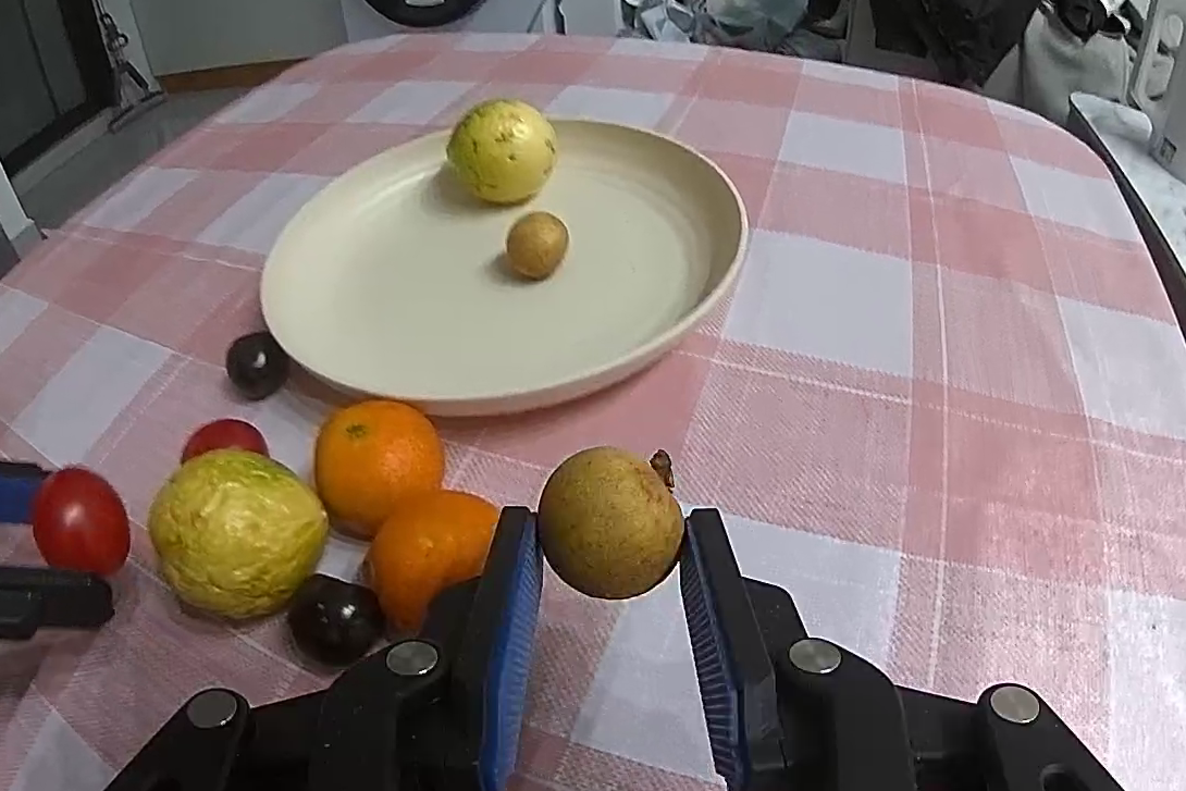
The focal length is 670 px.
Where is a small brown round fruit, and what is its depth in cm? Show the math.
Position in the image: (610, 522)
Edge pixels: (610, 446), (610, 600)
Apparent span = 600 - 446 = 154 px
Physical span: about 2.6 cm
Depth = focal length * physical span / apparent span = 670 * 2.6 / 154 = 11.3 cm
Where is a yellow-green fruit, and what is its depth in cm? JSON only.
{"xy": [499, 153], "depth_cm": 27.8}
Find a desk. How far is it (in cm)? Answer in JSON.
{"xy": [956, 380], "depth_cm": 21.2}
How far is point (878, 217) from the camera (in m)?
0.289
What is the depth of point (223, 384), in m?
0.233
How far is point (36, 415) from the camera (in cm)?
22.5
